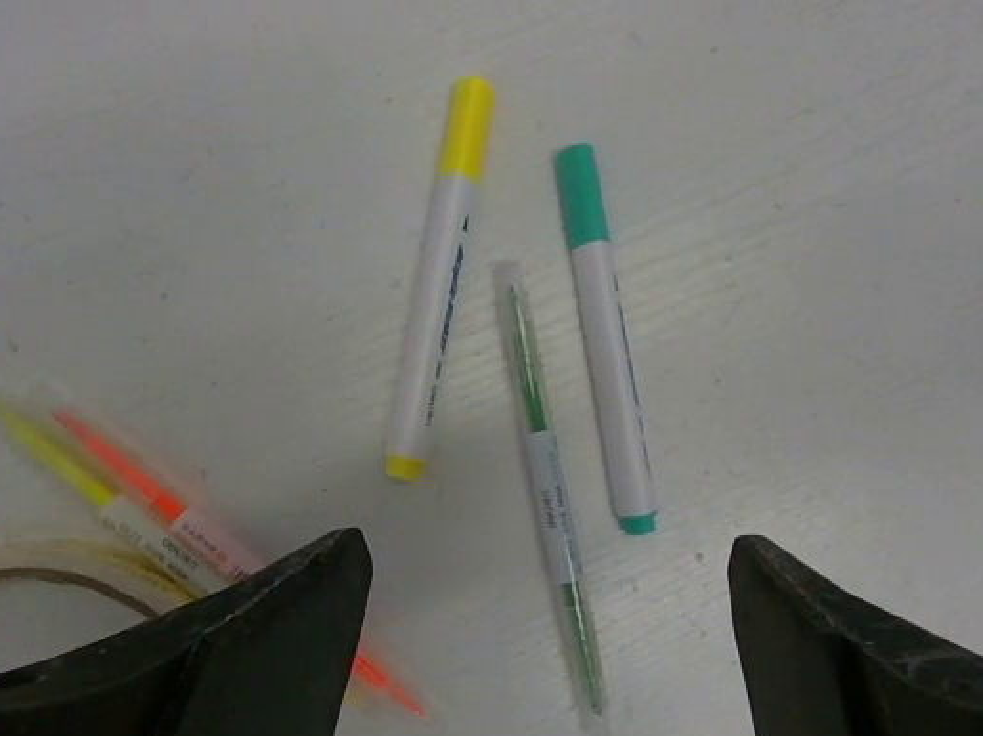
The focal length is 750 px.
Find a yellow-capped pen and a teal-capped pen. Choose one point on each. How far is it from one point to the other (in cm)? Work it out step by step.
Yellow-capped pen: at (436, 287), depth ≈ 23.0 cm
Teal-capped pen: at (607, 366), depth ≈ 23.7 cm
Gap across the image ≈ 5.7 cm
Depth gap = 23.7 - 23.0 = 0.7 cm
Distance = sqrt(gap across the image^2 + depth gap^2) = sqrt(5.7^2 + 0.7^2) = 5.7 cm
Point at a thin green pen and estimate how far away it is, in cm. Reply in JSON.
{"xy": [551, 497], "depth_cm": 23.8}
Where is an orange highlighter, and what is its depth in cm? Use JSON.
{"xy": [157, 501], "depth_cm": 21.8}
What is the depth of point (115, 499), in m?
0.22
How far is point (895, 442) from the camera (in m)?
0.26
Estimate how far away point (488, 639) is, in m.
0.24
